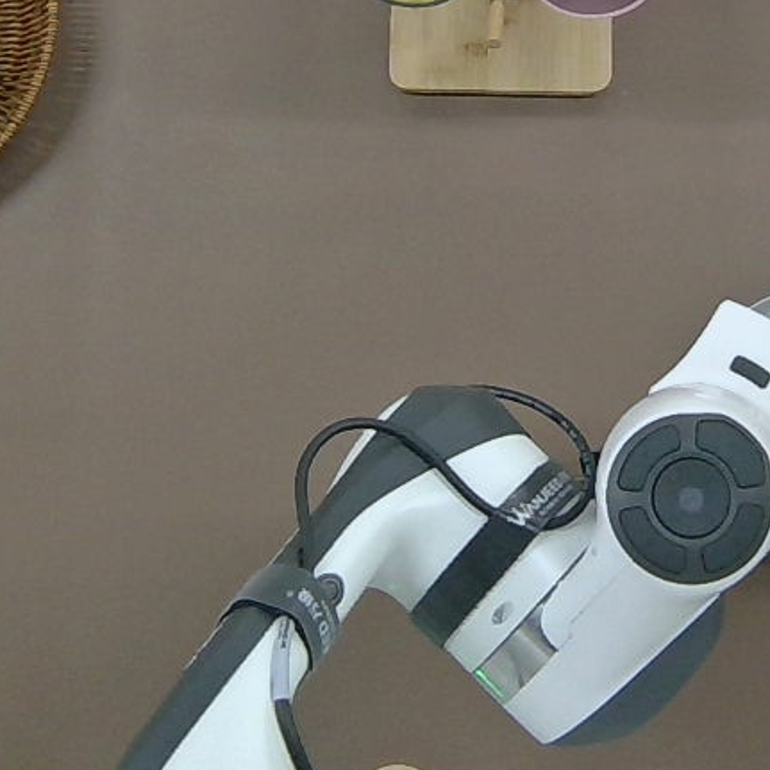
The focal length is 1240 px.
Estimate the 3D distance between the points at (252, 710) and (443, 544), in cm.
11.7
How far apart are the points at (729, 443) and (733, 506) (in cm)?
2.5
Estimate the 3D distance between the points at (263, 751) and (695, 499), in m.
0.189
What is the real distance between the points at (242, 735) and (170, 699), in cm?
3.2
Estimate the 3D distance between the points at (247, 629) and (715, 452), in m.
0.197
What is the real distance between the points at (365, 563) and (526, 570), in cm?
7.1
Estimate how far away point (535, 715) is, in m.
0.541
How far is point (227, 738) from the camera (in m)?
0.440
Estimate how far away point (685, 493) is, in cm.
50.4
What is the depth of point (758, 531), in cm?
50.3
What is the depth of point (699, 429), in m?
0.513
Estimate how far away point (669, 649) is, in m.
0.536
